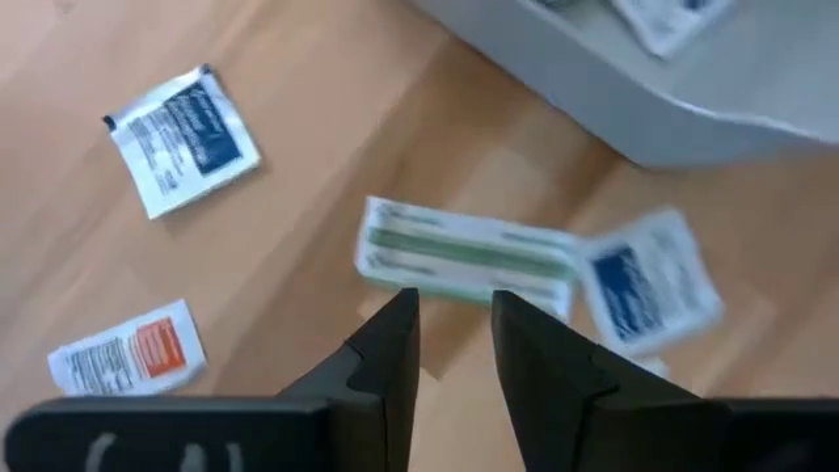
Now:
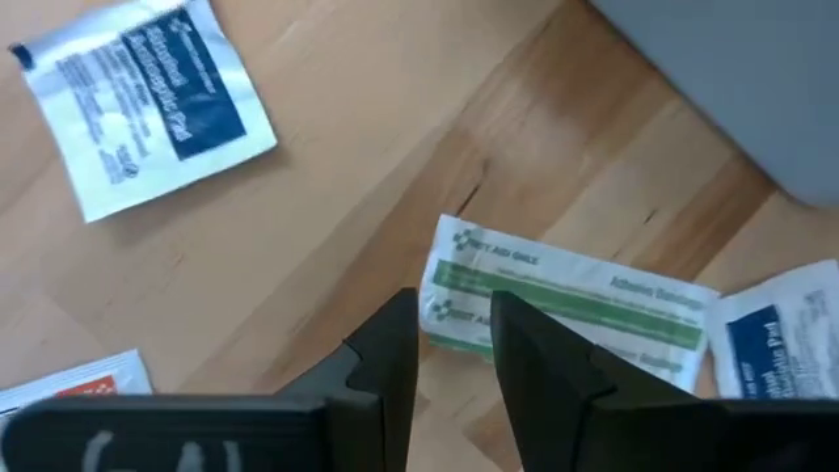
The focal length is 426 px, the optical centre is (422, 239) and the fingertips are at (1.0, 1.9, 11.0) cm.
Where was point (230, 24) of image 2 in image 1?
[228, 88]
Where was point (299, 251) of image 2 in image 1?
[280, 228]
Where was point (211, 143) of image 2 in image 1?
[220, 163]
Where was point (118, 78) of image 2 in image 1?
[163, 129]
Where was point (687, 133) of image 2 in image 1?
[550, 123]
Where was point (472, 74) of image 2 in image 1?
[385, 100]
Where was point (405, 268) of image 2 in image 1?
[349, 235]
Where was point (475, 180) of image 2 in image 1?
[394, 171]
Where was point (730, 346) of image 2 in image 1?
[596, 278]
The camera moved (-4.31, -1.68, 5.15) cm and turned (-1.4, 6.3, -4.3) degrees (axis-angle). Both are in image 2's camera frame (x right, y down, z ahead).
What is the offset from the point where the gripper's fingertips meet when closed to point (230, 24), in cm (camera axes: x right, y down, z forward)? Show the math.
Match in image 1: (228, 88)
Lens distortion: small
With the camera's turn undone = (228, 88) rotated by (1.4, -6.3, 4.3) degrees = (179, 50)
Parallax in x = 179 - 230 = -51 px
Pixels from centre = 179 - 422 = -243 px
Depth = (focal length * move right - pixels from centre * move ahead) / parallax = (426 * (-4.31) - (-243) * 5.15) / (-51) = (-1836.06 - (-1251.45)) / (-51) = -584.61 / (-51) = 11.5 cm
Right of the camera = (x - centre x) * depth / focal length = (230 - 422) * 11.5 / 426 = -5.2 cm
Down from the camera = (y - centre y) * depth / focal length = (24 - 239) * 11.5 / 426 = -5.8 cm
From the fingertips = (right, down, depth) - fingertips = (-5.2, -5.8, 11.5) - (1.0, 1.9, 11.0) = (-6.2, -7.7, 0.5) cm
Would the fingertips close on that exact spot? no
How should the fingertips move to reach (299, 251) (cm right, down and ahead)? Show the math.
Match in image 1: (280, 228)
Lens distortion: small
With the camera's turn undone = (280, 228) rotated by (1.4, -6.3, 4.3) degrees = (227, 204)
Parallax in x = 227 - 299 = -72 px
Pixels from centre = 227 - 422 = -195 px
Depth = (focal length * move right - pixels from centre * move ahead) / parallax = (426 * (-4.31) - (-195) * 5.15) / (-72) = (-1836.06 - (-1004.25)) / (-72) = -831.81 / (-72) = 11.6 cm
Right of the camera = (x - centre x) * depth / focal length = (299 - 422) * 11.6 / 426 = -3.3 cm
Down from the camera = (y - centre y) * depth / focal length = (251 - 239) * 11.6 / 426 = 0.3 cm
From the fingertips = (right, down, depth) - fingertips = (-3.3, 0.3, 11.6) - (1.0, 1.9, 11.0) = (-4.3, -1.6, 0.6) cm
Would the fingertips close on that exact spot? maybe
